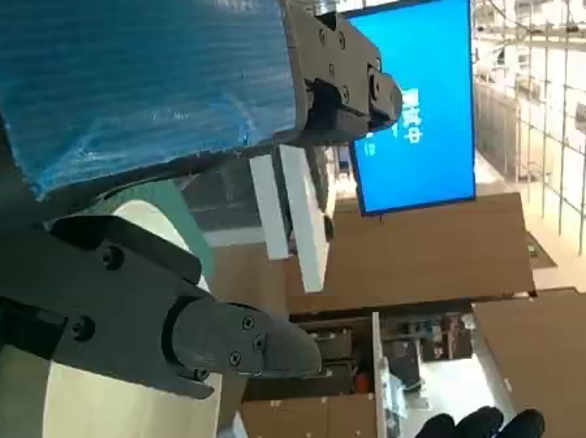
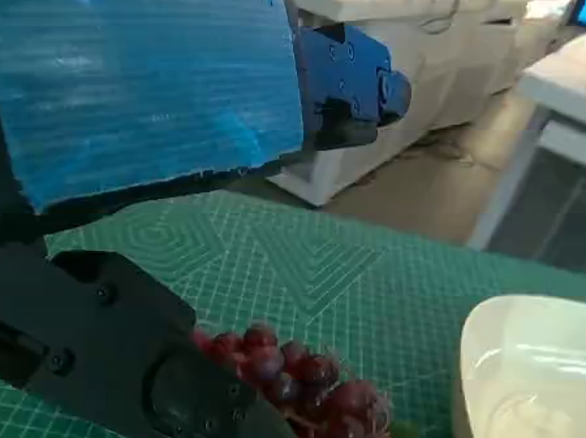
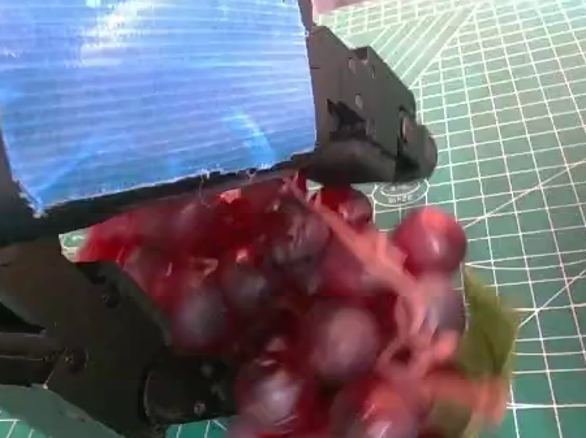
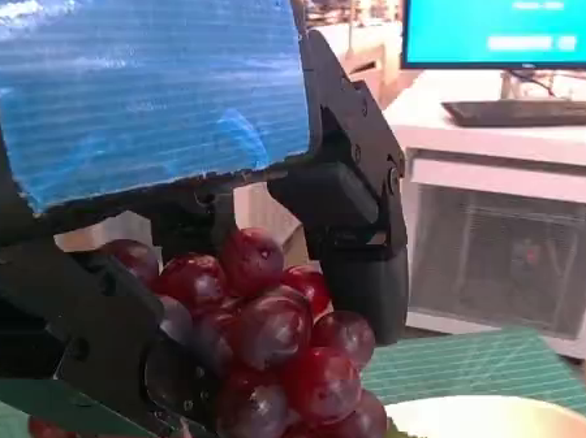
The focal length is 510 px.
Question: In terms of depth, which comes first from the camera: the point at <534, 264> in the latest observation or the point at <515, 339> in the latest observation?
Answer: The point at <515, 339> in the latest observation.

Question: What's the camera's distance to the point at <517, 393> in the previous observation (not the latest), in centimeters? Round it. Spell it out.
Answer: Thirteen centimetres.

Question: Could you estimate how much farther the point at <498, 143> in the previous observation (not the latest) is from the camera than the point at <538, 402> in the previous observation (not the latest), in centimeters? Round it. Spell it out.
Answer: Eight centimetres.

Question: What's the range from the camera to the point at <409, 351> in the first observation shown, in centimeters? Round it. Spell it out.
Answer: Three hundred thirty-four centimetres.

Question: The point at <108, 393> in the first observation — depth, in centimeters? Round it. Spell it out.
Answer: Thirty-eight centimetres.

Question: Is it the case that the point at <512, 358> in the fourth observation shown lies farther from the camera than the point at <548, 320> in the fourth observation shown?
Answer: No.

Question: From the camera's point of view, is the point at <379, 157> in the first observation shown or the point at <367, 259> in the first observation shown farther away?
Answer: The point at <367, 259> in the first observation shown.

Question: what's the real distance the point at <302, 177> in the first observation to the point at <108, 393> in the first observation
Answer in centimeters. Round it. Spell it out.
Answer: One hundred one centimetres.

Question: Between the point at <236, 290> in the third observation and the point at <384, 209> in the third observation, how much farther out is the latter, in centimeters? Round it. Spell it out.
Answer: Eight centimetres.

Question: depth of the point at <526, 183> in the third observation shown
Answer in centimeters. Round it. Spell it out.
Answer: Eighteen centimetres.

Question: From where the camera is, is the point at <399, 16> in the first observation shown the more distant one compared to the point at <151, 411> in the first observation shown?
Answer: Yes.

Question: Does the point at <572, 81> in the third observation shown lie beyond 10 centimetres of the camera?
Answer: Yes.

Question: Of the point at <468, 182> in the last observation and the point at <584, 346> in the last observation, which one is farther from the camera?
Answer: The point at <584, 346> in the last observation.

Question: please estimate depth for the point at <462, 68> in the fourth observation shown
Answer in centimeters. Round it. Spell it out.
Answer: One hundred twenty-two centimetres.

